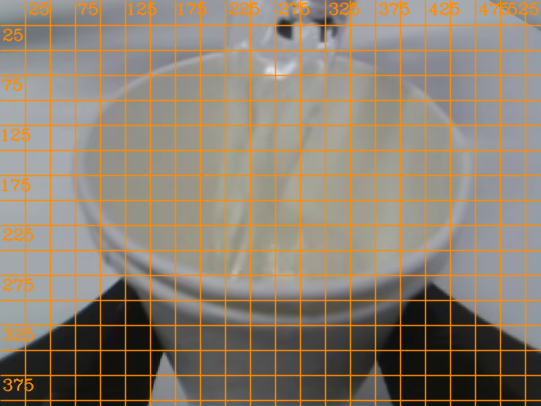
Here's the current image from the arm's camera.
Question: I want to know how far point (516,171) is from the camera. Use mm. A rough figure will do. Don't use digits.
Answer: Two hundred fifty-two millimetres

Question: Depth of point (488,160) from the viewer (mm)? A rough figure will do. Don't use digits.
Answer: Two hundred fifty-nine millimetres

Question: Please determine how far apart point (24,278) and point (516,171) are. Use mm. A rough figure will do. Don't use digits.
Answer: Two hundred seventy-one millimetres

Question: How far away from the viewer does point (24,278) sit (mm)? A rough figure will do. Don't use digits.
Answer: One hundred ninety millimetres

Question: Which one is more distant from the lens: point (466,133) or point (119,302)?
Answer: Point (466,133)

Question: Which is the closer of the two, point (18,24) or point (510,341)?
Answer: Point (510,341)

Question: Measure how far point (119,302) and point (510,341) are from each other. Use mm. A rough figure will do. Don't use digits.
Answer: Seventy-six millimetres

